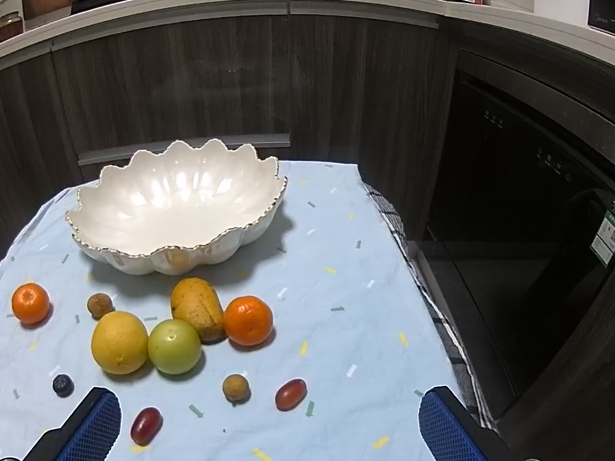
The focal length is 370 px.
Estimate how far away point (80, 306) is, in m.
0.379
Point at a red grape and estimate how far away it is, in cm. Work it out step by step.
Location: (290, 393)
Edges: (275, 405), (306, 384)
Apparent size = sqrt((306 - 275)**2 + (405 - 384)**2) = 37 px
Actual size ~ 3.0 cm
Distance = focal length * actual size / apparent size = 370 * 3.0 / 37 = 30.0 cm
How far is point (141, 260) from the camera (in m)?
0.352
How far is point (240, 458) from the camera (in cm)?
25.4
